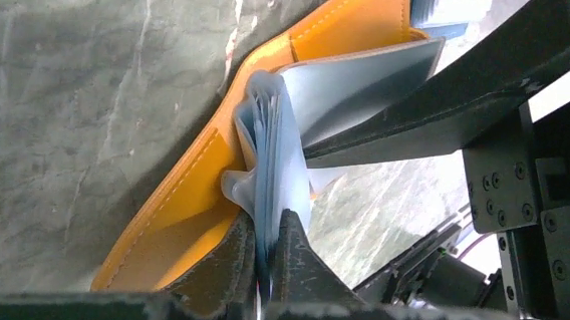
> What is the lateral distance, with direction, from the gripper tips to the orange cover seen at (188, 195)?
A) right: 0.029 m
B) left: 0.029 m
B)
